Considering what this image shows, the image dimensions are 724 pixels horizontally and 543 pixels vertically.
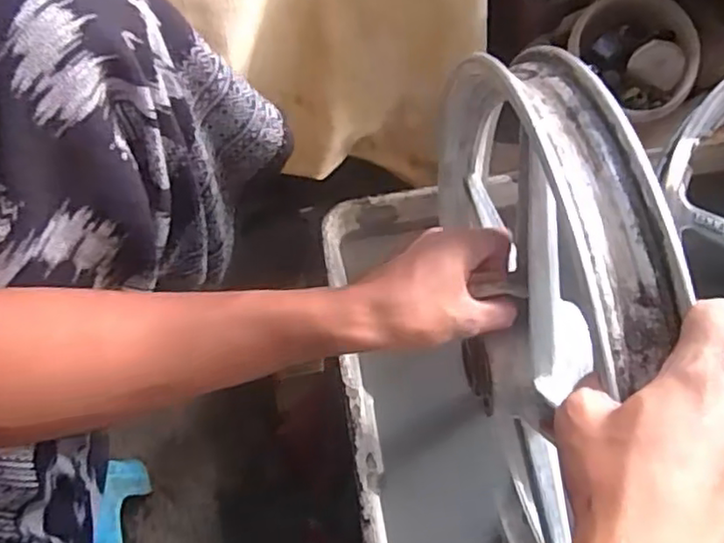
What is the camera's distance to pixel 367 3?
65.5cm

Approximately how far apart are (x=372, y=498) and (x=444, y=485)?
0.311 ft

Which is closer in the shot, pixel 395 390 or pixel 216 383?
pixel 216 383

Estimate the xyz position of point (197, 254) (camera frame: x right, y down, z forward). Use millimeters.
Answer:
(-132, -13, 570)

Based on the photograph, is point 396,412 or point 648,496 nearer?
point 648,496

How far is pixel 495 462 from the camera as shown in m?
0.646

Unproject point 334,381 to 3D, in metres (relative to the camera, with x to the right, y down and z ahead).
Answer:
(-0.027, 0.122, 0.736)

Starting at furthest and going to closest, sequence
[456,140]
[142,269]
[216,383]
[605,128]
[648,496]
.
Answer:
1. [456,140]
2. [142,269]
3. [216,383]
4. [605,128]
5. [648,496]

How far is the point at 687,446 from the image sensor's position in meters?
0.235

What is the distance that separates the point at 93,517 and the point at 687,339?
47.0cm

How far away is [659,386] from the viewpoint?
0.841 ft

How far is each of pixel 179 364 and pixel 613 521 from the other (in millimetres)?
255

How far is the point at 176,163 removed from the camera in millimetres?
469

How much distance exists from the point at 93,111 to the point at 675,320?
31.3 cm

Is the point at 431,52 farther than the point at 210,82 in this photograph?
Yes

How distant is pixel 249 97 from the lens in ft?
1.712

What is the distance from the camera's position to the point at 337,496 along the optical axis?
0.700 metres

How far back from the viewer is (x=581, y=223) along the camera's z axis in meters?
0.309

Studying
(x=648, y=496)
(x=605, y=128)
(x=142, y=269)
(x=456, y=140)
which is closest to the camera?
(x=648, y=496)

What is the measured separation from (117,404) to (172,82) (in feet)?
0.646

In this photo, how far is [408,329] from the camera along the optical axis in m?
0.407

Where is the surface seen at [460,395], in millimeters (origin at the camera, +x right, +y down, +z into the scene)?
(106, 131, 679)

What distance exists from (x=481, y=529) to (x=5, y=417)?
432 millimetres
